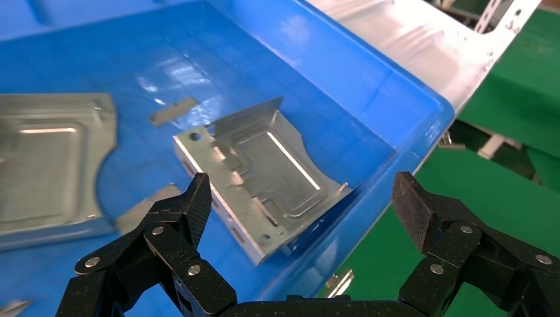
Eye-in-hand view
At what distance from the camera does the point at [8, 93] appear?
a: 38.3 centimetres
b: 23.9 centimetres
b
what depth is the point at [408, 57] at
a: 48.8 centimetres
b: 90.6 centimetres
a
Tell me the distance from the viewpoint to the point at [103, 153].
a: 43.1 centimetres
b: 11.9 centimetres
c: 22.6 centimetres
c
What distance is the point at [55, 107] from the camera at?
a: 9.0 centimetres
b: 14.5 centimetres
c: 5.6 centimetres
d: 23.4 centimetres
d
checking depth order, the point at [216, 237] or the point at [439, 102] nearer the camera?
a: the point at [439, 102]
b: the point at [216, 237]
b
Taking 53 centimetres as the threshold, is the point at [312, 195] beyond it from the camera?
a: Yes
b: No
b
If I drew a straight line from the point at [439, 102] to the point at [216, 237], how long would it be?
a: 14.1 centimetres
b: 23.3 centimetres
b
In three-dimensional space, how far apart are the point at [8, 93] and the point at [55, 107]?
a: 8.3 centimetres
b: 2.5 centimetres
c: 4.6 centimetres
d: 1.4 centimetres
c
